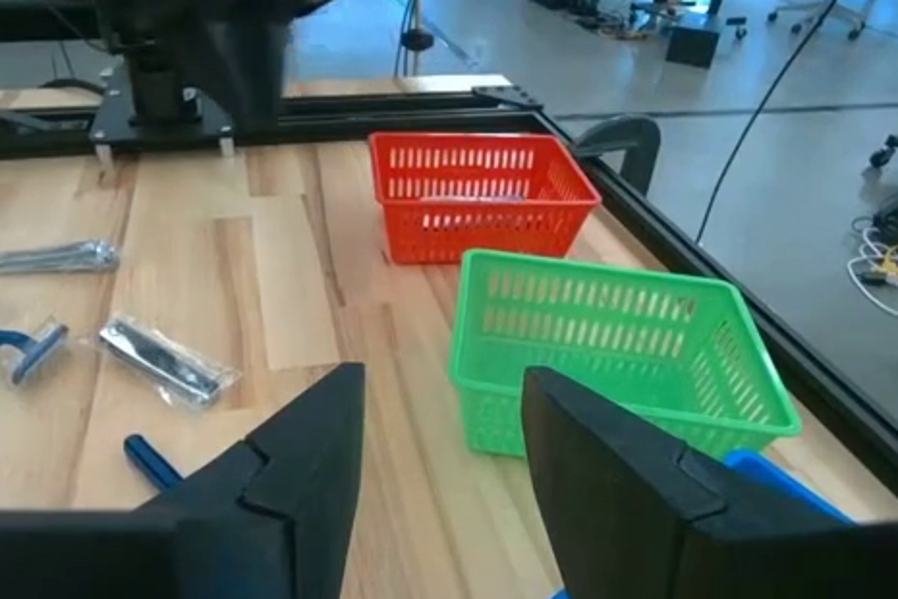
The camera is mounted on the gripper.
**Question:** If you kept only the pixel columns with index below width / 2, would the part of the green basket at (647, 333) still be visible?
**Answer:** no

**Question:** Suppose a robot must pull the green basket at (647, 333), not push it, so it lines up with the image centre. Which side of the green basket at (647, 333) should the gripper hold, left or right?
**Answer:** left

